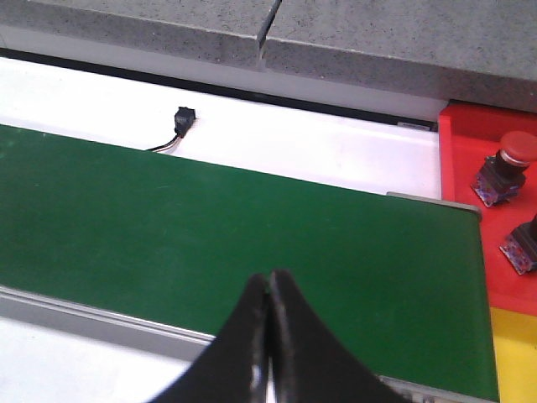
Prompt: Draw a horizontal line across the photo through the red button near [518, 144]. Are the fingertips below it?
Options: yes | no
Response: yes

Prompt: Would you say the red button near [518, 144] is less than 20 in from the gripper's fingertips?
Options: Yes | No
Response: Yes

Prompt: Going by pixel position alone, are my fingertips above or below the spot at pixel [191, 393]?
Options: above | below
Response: above

